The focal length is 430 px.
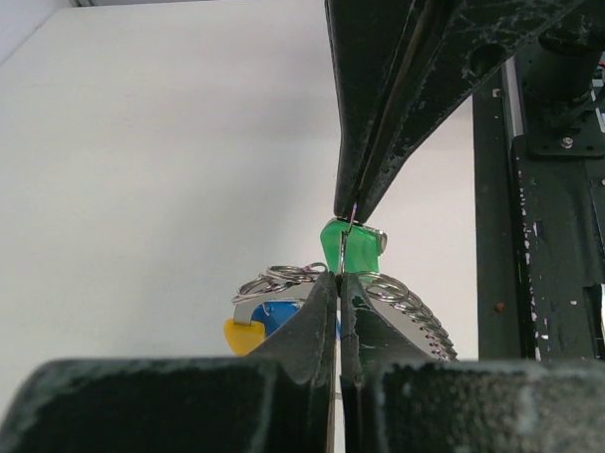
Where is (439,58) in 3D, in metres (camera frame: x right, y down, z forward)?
(0.032, -0.039, 0.097)

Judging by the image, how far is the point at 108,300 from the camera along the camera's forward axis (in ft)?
1.32

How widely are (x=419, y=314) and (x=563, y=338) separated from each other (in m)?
0.20

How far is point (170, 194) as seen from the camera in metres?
0.47

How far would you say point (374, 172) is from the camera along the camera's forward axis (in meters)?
0.13

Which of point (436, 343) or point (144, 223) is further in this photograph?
point (144, 223)

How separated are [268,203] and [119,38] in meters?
0.45

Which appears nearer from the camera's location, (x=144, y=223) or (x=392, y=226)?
(x=392, y=226)

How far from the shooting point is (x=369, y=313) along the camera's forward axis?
103mm

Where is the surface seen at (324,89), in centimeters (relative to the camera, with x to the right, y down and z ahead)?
(2.8, -16.8, 52.8)

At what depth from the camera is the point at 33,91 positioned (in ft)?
2.12

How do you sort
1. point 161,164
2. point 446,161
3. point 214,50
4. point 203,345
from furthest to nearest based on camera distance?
1. point 214,50
2. point 161,164
3. point 446,161
4. point 203,345

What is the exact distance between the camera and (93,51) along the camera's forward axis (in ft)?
2.25

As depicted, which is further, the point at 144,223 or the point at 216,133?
the point at 216,133

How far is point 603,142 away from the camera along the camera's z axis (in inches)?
15.07

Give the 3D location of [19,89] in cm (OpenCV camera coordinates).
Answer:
(-40.2, -19.7, 65.5)

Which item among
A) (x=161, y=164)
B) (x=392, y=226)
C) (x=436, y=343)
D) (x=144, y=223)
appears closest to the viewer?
(x=436, y=343)

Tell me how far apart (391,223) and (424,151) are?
9.8 cm

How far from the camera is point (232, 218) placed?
43.2 centimetres

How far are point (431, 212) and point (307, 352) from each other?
0.33 m

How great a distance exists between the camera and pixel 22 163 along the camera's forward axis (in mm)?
549

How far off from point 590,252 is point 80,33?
788 mm

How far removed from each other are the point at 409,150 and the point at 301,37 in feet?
1.78
